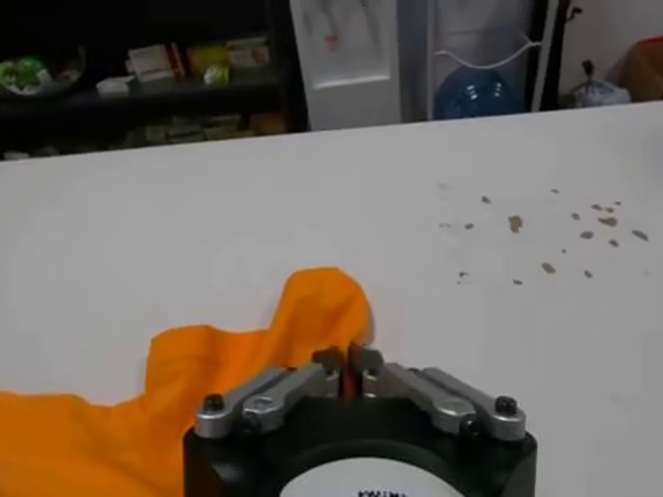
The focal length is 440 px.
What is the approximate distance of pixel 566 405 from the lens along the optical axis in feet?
0.653

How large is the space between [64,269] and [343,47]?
1.216 m

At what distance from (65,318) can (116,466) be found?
123mm

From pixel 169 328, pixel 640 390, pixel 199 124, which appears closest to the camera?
pixel 640 390

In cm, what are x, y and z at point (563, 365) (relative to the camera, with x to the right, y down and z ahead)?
(11.2, 5.6, 21.4)

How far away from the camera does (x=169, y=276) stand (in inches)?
11.85

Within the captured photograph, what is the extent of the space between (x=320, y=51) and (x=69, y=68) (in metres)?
1.045

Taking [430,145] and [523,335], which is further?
[430,145]

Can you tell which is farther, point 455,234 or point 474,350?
point 455,234

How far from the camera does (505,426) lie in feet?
0.479

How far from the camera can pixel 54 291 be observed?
1.002 feet

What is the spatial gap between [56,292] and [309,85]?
1.235m

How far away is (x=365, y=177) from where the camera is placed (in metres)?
0.358

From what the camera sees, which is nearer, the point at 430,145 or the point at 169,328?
the point at 169,328

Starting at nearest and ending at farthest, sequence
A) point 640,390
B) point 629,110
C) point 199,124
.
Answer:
1. point 640,390
2. point 629,110
3. point 199,124

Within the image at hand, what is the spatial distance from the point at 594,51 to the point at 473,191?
1.693 m

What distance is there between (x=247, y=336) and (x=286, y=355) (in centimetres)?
2.8

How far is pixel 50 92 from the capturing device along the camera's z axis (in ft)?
5.193

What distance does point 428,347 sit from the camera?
0.758 feet

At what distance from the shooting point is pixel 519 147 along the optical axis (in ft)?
1.177

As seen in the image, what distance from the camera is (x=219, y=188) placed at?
376 mm

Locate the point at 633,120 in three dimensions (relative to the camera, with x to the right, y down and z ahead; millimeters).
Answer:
(249, -105, 366)

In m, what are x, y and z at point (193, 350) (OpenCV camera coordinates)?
(-0.079, 0.058, 0.250)
